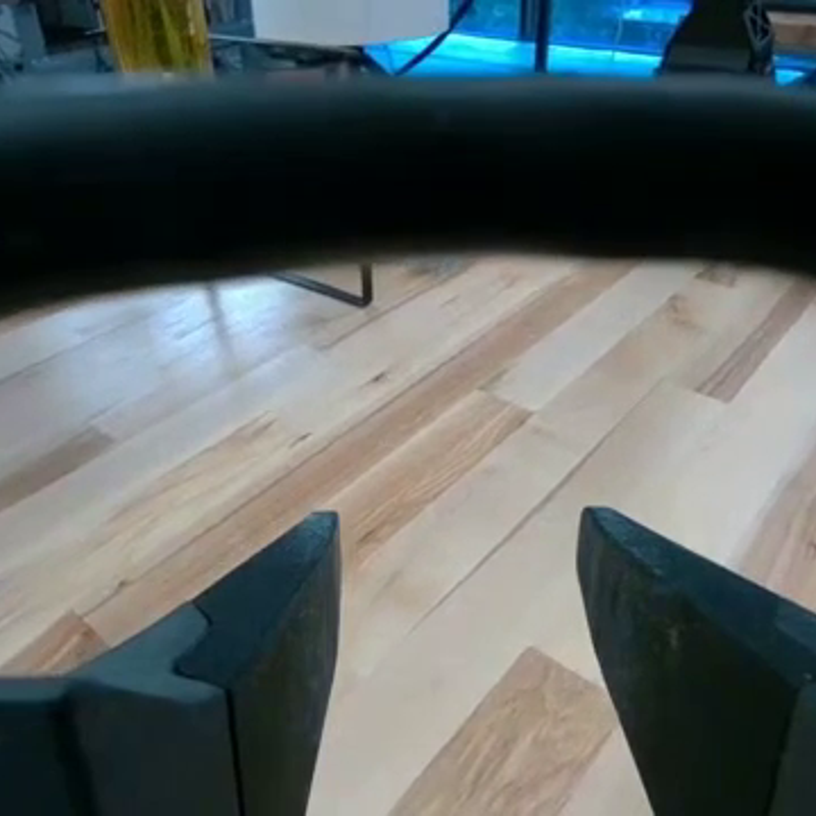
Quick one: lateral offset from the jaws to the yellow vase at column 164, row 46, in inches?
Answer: 6.1 in left.
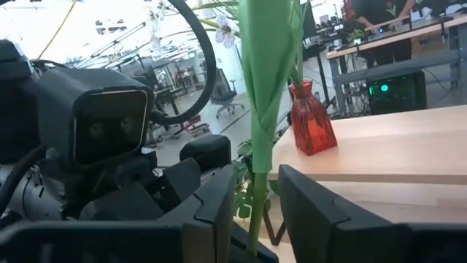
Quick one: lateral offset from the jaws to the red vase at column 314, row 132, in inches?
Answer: 4.5 in right.
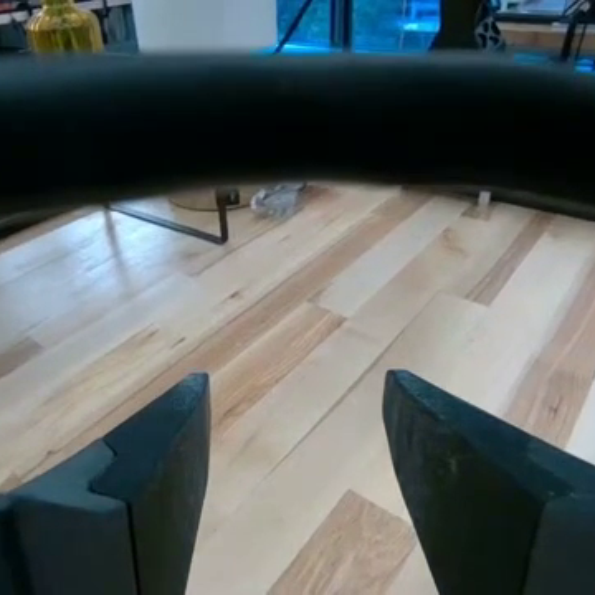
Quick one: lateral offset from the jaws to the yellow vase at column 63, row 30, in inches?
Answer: 6.6 in left.
